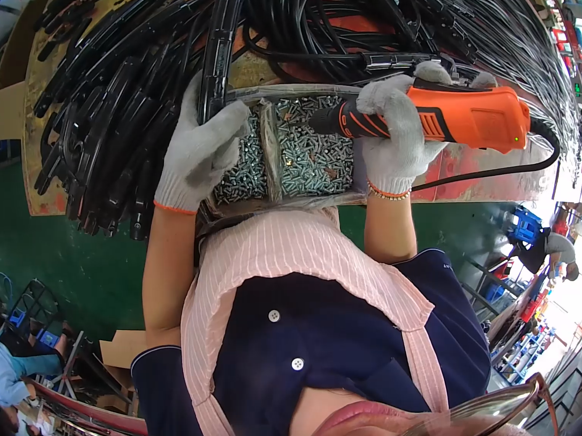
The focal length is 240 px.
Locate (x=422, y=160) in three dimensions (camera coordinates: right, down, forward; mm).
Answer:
(117, -51, 181)

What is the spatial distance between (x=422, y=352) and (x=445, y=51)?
1.882ft

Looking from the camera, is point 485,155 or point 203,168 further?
point 485,155

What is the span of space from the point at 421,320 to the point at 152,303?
1.004 feet

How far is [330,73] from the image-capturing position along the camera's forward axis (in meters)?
0.29

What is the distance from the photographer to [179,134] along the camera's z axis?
216 mm

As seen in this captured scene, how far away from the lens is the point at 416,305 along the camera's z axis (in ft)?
0.64

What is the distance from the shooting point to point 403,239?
0.30 meters

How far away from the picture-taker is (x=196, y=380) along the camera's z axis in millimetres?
148

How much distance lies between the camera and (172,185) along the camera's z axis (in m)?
0.22

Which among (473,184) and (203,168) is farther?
(473,184)

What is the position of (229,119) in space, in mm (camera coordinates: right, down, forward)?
(-59, -94, 205)

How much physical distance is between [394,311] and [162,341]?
28.6 cm

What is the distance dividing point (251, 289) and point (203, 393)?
10.5 cm

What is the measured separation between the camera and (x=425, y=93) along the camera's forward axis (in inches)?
5.53

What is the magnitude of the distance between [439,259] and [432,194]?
226 mm

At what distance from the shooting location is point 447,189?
0.47 m

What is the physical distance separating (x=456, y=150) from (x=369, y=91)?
0.41 m

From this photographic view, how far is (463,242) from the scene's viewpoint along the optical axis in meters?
1.69

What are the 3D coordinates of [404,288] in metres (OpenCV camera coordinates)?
(0.121, 0.076, 0.221)
